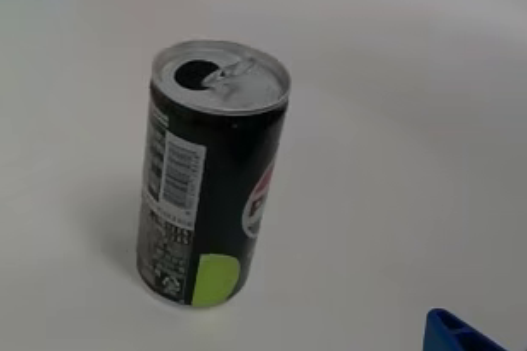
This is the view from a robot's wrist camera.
Lengthwise, the can comes in at around 0.113 m.
Measured across, the can comes to 0.049 m.
From the viewpoint of this photo, the can is 0.245 m away.
